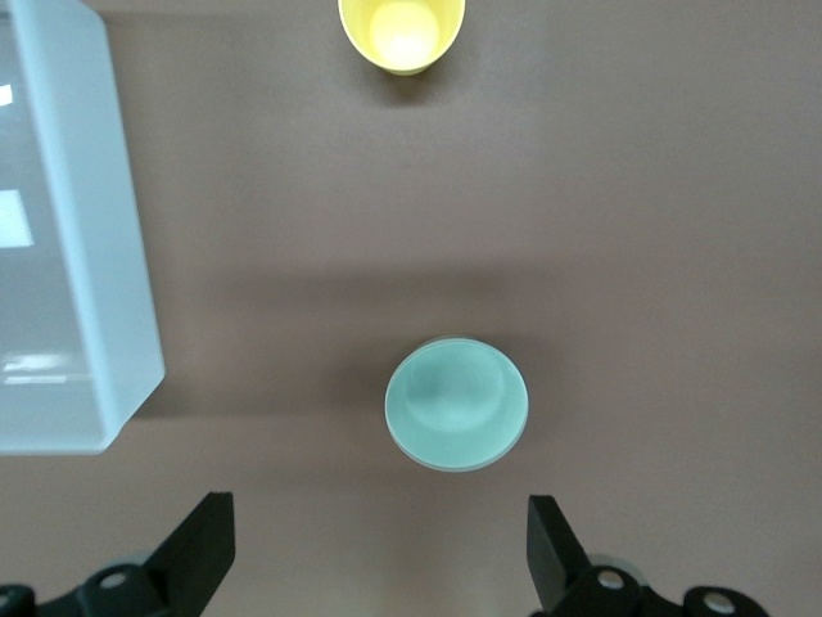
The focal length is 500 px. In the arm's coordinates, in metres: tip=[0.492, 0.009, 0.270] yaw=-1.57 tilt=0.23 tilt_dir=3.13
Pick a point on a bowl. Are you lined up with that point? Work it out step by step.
Bowl: pixel (455, 404)
Spot straight below the gripper: (403, 283)
Error right in the image: about 0.046 m
Error up in the image: about -0.118 m
Image right, in the arm's axes = (cos(yaw), sin(yaw)) = (cos(-1.57), sin(-1.57)) = (0.001, -1.000)
Image up, in the arm's axes = (-sin(yaw), cos(yaw)) = (1.000, 0.001)
Move = error right * image right + error up * image up = 0.046 * (0.001, -1.000) + (-0.118) * (1.000, 0.001) = (-0.118, -0.046) m
New position = tip + move = (0.492, 0.009) + (-0.118, -0.046) = (0.374, -0.037) m
Distance to move = sqrt((-0.118)^2 + (-0.046)^2) = 0.127 m
Lined up (within 0.02 m)? 0.127 >= 0.02, so no
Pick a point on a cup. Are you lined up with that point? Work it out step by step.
Cup: pixel (400, 32)
Spot straight below the gripper: (403, 283)
Error right in the image: about 0.001 m
Error up in the image: about 0.196 m
Image right, in the arm's axes = (cos(yaw), sin(yaw)) = (cos(-1.57), sin(-1.57)) = (0.001, -1.000)
Image up, in the arm's axes = (-sin(yaw), cos(yaw)) = (1.000, 0.001)
Move = error right * image right + error up * image up = 0.001 * (0.001, -1.000) + 0.196 * (1.000, 0.001) = (0.196, -0.001) m
New position = tip + move = (0.492, 0.009) + (0.196, -0.001) = (0.688, 0.008) m
Distance to move = sqrt(0.196^2 + (-0.001)^2) = 0.196 m
Lined up (within 0.02 m)? 0.196 >= 0.02, so no
